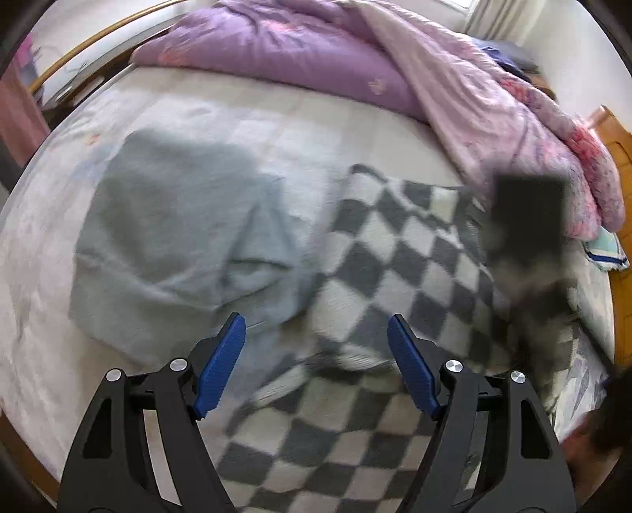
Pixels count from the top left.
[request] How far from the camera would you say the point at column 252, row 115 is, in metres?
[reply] Approximately 0.350 metres.
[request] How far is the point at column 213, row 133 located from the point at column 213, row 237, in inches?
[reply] approx 9.1 inches
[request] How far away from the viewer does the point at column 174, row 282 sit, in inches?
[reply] Around 6.7 inches.
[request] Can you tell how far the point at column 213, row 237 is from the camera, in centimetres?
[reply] 19.3 centimetres, roughly.
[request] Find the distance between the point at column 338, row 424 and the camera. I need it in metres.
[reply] Around 0.203 metres.
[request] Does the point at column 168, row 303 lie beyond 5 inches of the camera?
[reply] yes
